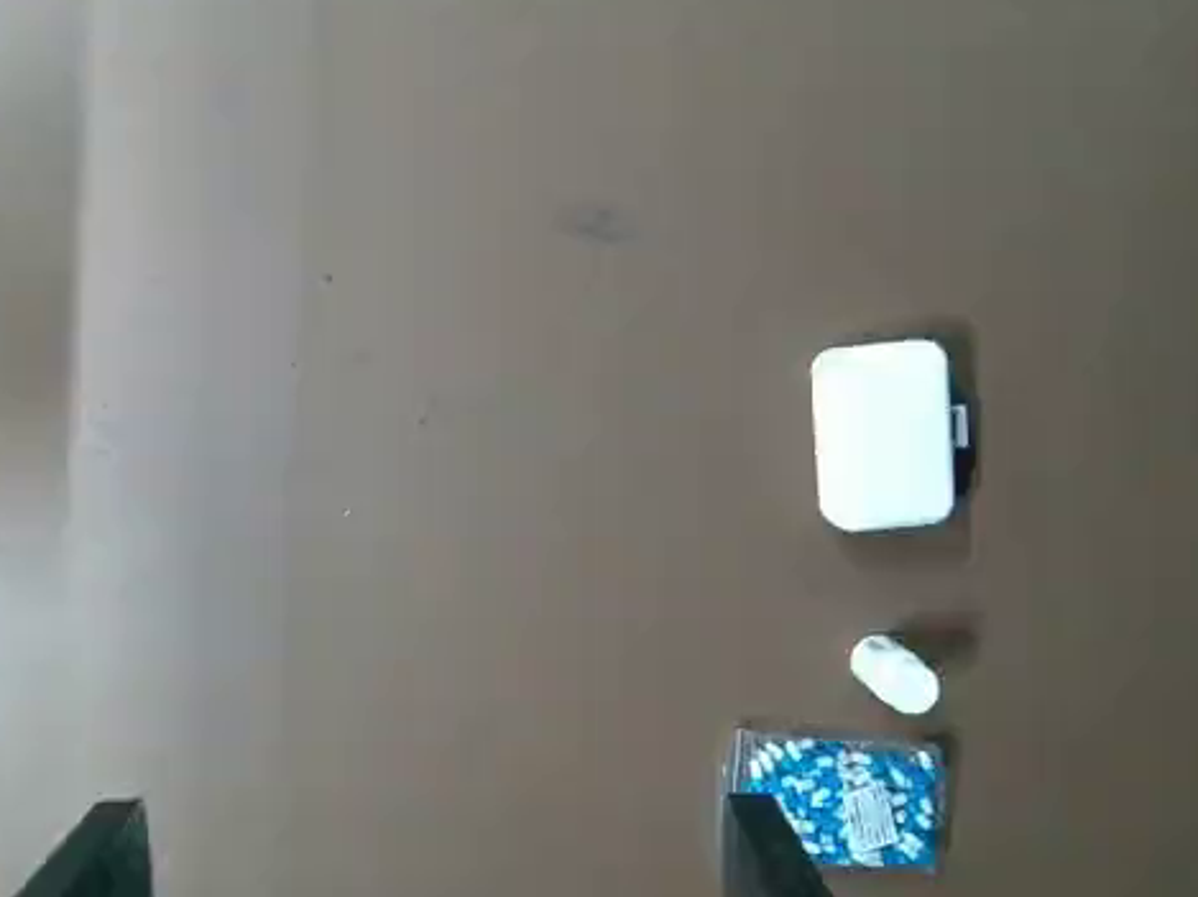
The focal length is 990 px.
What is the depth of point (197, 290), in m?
0.59
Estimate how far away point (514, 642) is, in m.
0.62
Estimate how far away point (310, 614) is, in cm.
61.1
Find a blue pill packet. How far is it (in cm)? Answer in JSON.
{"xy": [862, 801], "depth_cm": 62.2}
